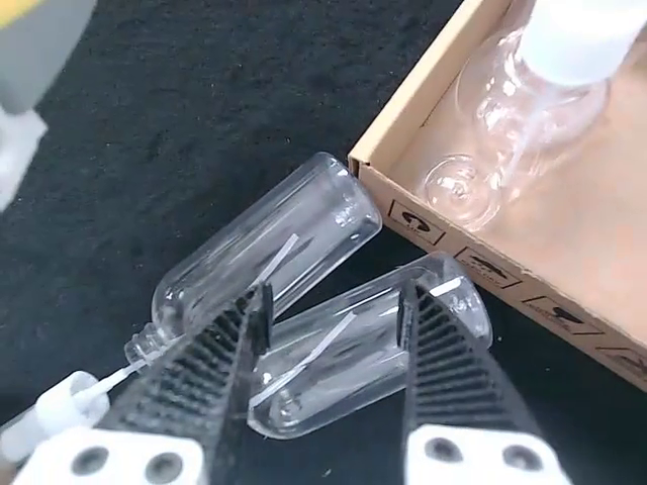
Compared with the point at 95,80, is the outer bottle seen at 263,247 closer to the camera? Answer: Yes
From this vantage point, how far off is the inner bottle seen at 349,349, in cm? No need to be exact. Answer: 19
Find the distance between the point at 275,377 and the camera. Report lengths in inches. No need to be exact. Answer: 7
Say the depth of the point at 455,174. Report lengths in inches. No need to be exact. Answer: 9
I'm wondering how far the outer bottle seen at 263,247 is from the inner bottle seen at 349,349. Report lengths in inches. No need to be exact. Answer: 2
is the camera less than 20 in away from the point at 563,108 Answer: Yes
